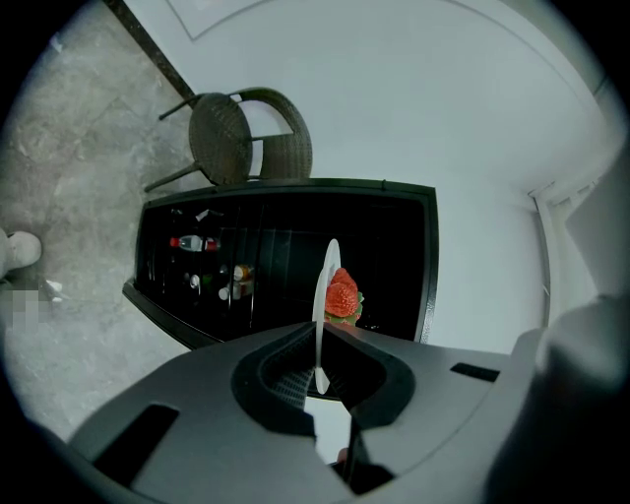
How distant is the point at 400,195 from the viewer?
0.245 metres

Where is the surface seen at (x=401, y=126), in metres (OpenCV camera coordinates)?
(0.431, -0.633, 0.560)

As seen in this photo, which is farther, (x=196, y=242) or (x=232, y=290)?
(x=196, y=242)

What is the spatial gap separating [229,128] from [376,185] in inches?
25.68

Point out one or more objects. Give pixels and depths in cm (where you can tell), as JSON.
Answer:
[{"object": "strawberries", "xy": [343, 293], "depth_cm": 12.0}, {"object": "plate", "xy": [325, 285]}]

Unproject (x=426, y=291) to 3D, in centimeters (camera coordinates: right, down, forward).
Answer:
(19.6, 7.2, 22.3)

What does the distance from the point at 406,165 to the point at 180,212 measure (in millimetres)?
1093

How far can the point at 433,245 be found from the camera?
0.748ft

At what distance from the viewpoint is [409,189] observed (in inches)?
9.56

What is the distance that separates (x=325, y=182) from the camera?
271 mm

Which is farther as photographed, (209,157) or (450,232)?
(450,232)

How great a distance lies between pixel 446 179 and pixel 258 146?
3.667 feet

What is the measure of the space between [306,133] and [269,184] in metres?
0.596

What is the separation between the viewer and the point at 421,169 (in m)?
0.688

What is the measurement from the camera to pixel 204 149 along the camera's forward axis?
1.227ft

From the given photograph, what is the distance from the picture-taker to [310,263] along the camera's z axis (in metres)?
0.539

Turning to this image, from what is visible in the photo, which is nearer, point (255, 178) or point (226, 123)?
point (226, 123)

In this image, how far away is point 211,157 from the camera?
1.365ft
